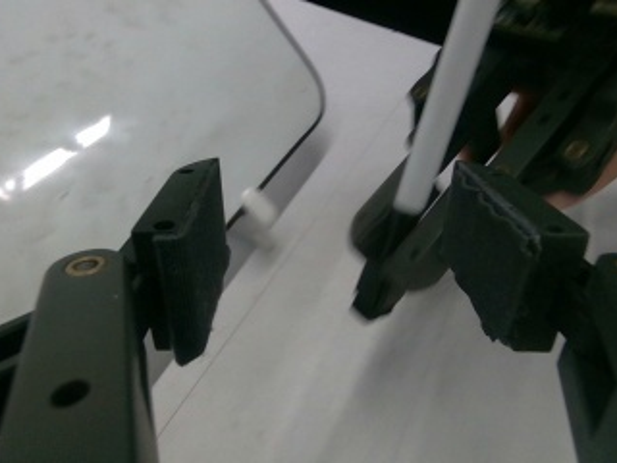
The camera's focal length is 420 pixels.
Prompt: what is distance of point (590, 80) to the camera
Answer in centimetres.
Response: 13

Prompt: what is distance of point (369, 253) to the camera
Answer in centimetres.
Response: 15

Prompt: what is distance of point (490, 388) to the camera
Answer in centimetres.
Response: 21

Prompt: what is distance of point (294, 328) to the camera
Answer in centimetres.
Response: 22

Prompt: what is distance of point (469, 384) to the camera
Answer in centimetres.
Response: 21

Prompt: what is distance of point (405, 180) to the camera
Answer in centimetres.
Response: 14

